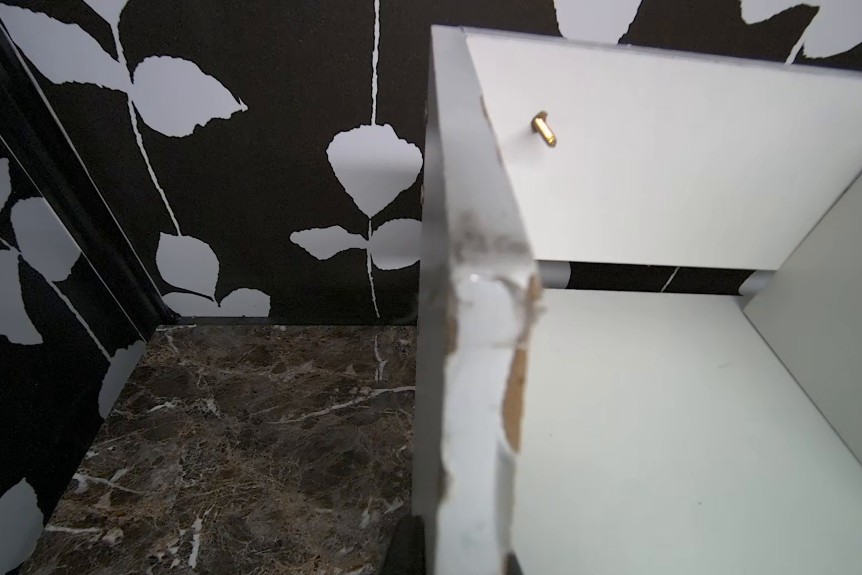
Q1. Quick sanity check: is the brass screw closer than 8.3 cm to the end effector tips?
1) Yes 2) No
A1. 2

